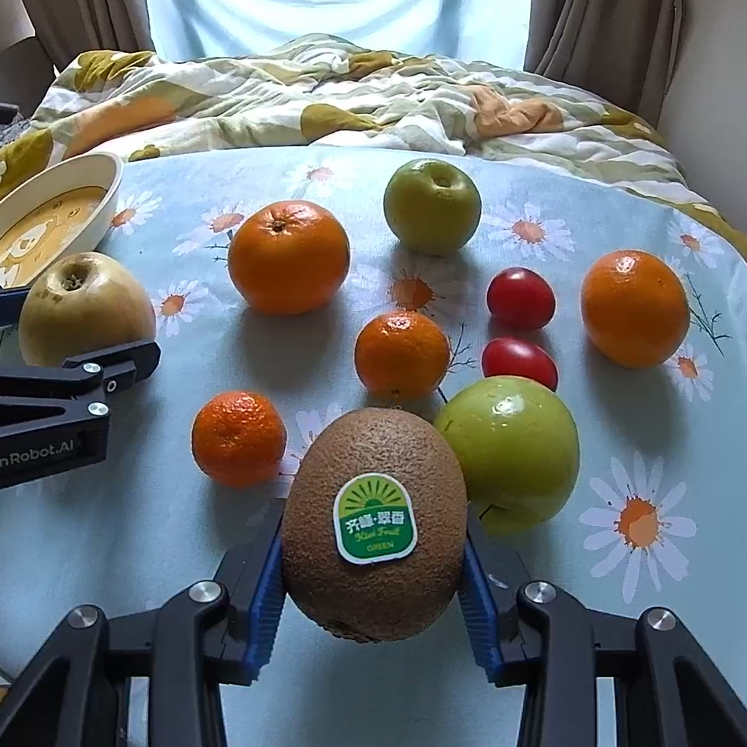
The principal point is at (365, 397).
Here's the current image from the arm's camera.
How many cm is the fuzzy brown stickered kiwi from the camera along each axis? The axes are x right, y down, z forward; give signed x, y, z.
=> (0.2, 2.7, 9.0)
